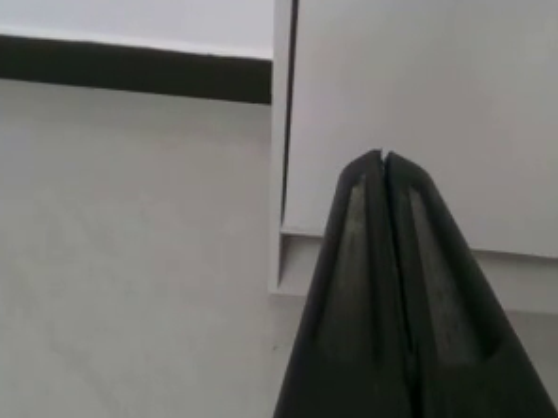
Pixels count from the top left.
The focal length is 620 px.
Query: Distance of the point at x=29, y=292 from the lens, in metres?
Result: 0.537 metres
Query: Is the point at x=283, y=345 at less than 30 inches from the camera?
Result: yes
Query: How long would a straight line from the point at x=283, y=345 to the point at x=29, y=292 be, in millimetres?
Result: 219 millimetres
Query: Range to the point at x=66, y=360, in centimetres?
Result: 50.8 centimetres
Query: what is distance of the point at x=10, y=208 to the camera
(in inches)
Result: 22.8 inches
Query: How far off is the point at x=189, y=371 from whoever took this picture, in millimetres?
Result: 506 millimetres
